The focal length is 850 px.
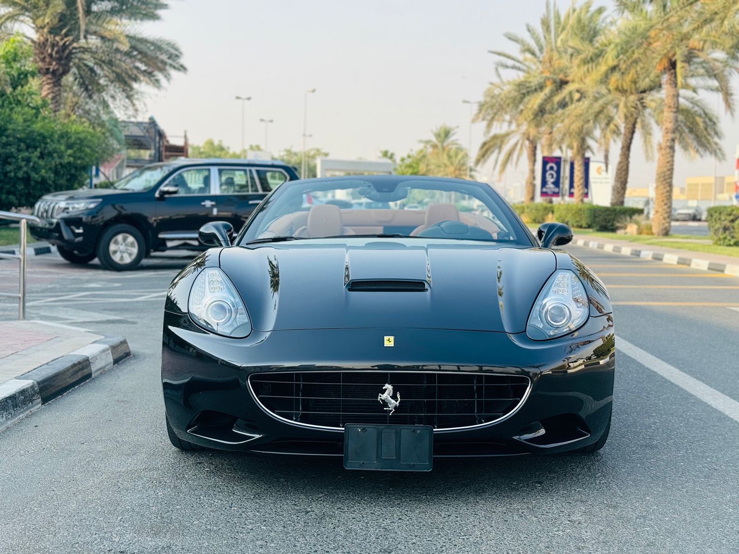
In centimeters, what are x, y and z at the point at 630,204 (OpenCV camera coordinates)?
(2207, -615, 7188)

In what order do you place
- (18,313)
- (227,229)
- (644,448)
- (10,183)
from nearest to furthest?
(644,448) < (227,229) < (18,313) < (10,183)

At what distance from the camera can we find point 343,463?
297 cm

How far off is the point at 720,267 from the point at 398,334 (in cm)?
1389

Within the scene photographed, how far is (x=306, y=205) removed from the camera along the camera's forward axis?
5027 mm

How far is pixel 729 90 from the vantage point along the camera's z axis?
83.9ft

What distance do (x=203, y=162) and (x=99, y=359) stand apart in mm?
9056

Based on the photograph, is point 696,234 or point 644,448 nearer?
point 644,448

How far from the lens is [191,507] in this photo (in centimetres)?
303

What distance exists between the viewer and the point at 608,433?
3.46m

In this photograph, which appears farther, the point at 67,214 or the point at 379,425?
the point at 67,214

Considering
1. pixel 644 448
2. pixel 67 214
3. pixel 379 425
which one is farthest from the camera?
pixel 67 214

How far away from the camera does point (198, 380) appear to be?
3182 millimetres

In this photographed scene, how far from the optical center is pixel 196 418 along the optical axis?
3.25m

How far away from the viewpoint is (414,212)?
198 inches

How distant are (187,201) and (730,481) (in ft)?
37.5

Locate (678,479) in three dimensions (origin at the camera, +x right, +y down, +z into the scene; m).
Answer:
(1.23, 0.81, 3.39)

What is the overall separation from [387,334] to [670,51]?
23859 mm

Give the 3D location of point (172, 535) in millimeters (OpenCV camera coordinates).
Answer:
(-637, 839, 2758)

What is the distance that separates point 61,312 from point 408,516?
6123mm

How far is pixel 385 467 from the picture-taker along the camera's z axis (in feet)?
9.70

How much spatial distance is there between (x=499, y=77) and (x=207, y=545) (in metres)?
41.9
